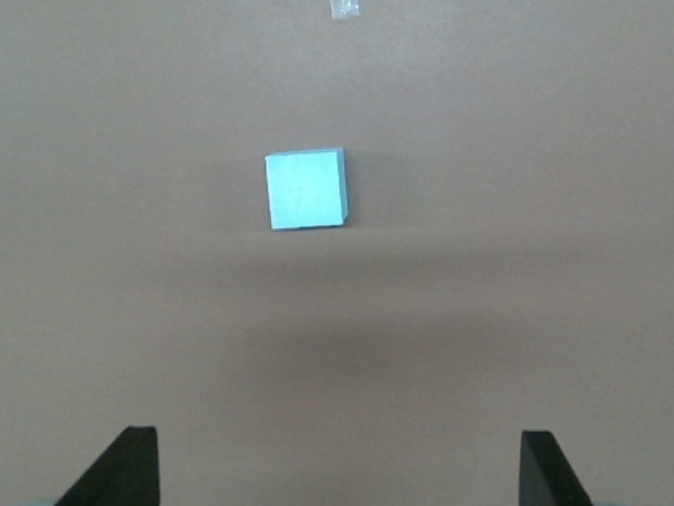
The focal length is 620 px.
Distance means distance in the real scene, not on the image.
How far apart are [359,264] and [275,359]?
12.5cm

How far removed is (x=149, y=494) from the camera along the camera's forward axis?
15.4 centimetres

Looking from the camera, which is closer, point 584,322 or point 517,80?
point 517,80

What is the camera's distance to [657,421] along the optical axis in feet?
1.937

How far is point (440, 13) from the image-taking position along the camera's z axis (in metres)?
0.515

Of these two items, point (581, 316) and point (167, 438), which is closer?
point (581, 316)

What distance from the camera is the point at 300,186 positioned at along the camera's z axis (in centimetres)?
51.0

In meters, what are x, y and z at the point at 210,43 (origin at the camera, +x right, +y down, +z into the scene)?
(-0.111, -0.185, 0.538)

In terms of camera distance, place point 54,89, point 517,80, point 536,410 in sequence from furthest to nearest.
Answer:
point 536,410 → point 54,89 → point 517,80

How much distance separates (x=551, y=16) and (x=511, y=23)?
1.37 inches

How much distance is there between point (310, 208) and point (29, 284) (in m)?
0.293

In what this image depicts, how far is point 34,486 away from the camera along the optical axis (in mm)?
660

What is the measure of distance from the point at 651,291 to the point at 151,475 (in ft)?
1.733

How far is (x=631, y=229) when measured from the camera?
0.547 m

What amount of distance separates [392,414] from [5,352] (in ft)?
1.252

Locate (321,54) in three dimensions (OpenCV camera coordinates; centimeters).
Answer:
(-1.4, -17.5, 53.2)

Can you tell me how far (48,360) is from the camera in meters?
0.625

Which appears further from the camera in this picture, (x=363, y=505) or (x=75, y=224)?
(x=363, y=505)

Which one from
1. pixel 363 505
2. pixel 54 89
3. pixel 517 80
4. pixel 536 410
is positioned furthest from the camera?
pixel 363 505

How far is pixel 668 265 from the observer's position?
21.75 inches

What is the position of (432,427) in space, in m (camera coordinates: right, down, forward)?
(0.094, 0.170, 0.610)

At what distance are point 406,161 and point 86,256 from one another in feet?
1.028

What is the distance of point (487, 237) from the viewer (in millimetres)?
560
